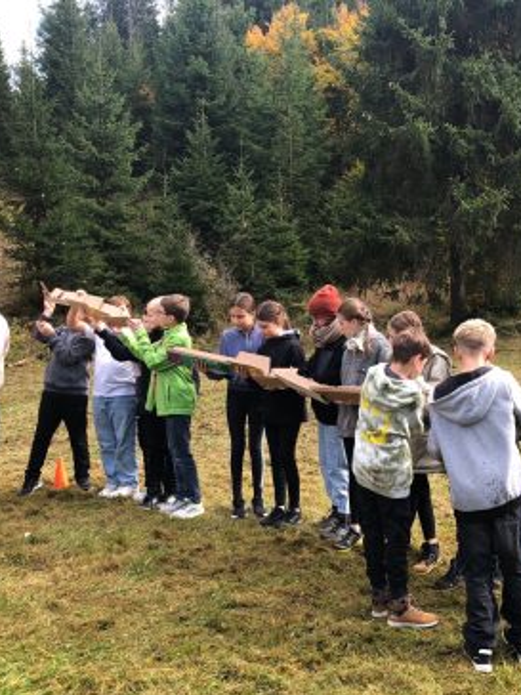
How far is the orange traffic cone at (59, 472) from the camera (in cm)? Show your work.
Endpoints: (58, 458), (61, 490)
Actual span ≈ 32.9 cm
Span in pixels = √((61 - 58)² + (490 - 458)²) = 32 px
Focal length ≈ 720 px
Depth = focal length × actual span / span in pixels = 720 × 32.9 / 32 = 740.2 cm
